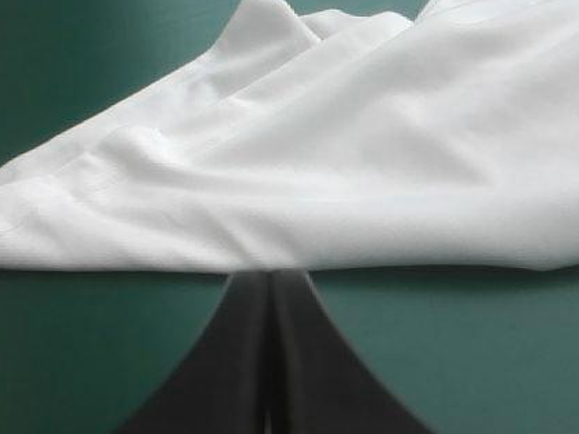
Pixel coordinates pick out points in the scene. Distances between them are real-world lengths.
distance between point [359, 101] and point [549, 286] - 4.6 inches.
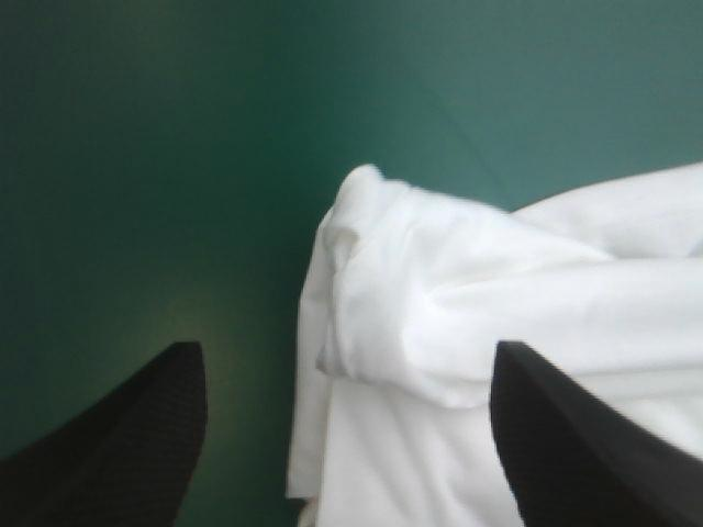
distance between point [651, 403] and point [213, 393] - 7.4 inches.
